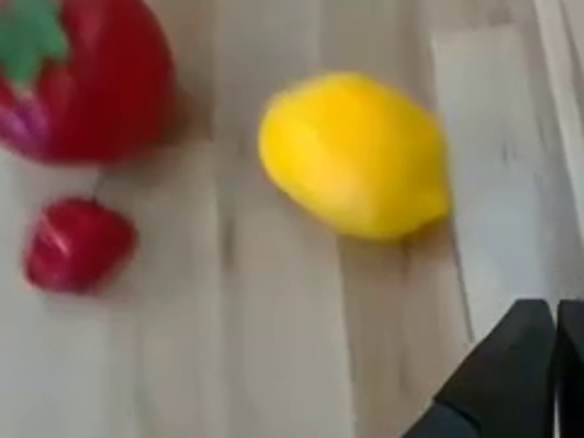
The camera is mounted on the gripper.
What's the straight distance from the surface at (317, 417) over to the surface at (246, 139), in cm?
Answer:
11 centimetres.
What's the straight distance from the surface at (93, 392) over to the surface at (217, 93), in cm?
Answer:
12 centimetres.
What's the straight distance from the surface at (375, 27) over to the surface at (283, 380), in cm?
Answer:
14 centimetres.
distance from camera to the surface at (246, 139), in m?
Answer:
0.31 metres.
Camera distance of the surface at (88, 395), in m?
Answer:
0.30 metres.
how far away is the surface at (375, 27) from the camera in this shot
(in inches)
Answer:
12 inches.
